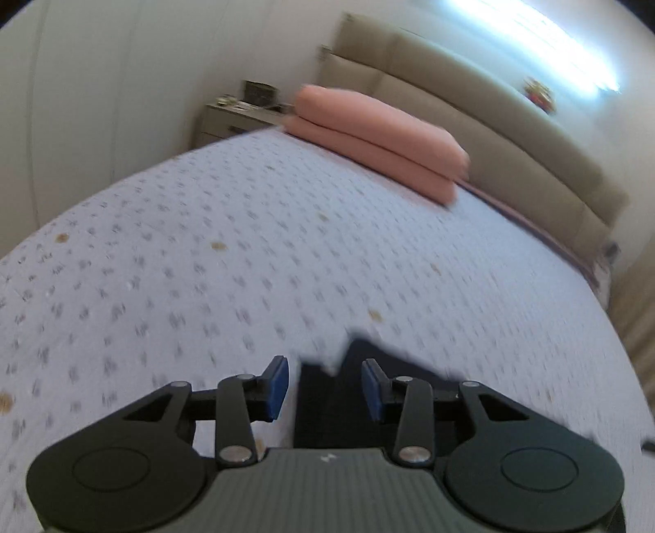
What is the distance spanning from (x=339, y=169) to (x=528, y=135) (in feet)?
3.936

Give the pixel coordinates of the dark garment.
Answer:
(324, 406)

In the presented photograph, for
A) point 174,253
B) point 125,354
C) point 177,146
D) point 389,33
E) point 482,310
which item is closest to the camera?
point 125,354

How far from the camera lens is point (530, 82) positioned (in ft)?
3.764

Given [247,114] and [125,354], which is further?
[247,114]

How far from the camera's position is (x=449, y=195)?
93.5 cm

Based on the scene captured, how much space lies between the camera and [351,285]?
43.4 centimetres

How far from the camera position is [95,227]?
1.016 ft

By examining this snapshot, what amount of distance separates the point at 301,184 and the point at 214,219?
26.4 cm

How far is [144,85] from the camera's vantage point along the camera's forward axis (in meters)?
0.896

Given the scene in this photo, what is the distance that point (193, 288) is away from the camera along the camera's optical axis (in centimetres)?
31.4

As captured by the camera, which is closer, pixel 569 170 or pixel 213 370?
pixel 213 370

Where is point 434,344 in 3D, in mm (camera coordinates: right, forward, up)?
(147, 409, -82)

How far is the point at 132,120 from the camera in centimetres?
96.0

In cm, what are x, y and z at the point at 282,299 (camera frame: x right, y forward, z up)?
(-5.6, 35.8, -1.5)

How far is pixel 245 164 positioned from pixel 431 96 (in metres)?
1.155

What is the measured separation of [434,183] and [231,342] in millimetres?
862

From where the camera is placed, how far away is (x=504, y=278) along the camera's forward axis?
28.07 inches
